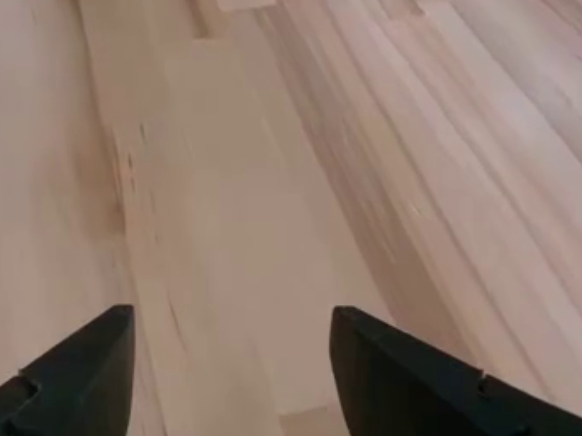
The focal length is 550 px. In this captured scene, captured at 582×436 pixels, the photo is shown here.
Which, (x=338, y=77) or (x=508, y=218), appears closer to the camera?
(x=508, y=218)

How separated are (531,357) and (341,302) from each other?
0.285ft

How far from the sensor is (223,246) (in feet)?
0.900

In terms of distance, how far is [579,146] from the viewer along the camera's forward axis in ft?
1.164

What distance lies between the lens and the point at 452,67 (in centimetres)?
38.1

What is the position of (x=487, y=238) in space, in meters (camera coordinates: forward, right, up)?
(0.304, 0.098, -0.011)

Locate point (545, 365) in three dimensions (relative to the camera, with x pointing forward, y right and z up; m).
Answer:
(0.268, 0.111, -0.066)

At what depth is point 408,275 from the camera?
283mm

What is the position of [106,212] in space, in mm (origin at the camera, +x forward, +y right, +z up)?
(273, -96, 3)

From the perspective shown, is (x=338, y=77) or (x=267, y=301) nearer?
(x=267, y=301)

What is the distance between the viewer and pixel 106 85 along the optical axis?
1.069 feet

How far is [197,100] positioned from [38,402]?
285 mm

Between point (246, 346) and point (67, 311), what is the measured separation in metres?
0.084

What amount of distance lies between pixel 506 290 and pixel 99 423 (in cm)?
25.1

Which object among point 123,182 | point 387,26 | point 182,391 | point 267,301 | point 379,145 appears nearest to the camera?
point 182,391

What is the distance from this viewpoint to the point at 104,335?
8.5cm

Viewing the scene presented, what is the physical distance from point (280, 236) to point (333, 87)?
4.66 inches

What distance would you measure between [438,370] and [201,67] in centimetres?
30.2

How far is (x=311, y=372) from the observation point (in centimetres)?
24.5

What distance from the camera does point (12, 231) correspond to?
0.258m

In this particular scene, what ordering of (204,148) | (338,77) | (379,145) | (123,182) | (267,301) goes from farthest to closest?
(338,77)
(379,145)
(204,148)
(123,182)
(267,301)

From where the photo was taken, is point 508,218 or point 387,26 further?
point 387,26

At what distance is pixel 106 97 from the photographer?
320 millimetres
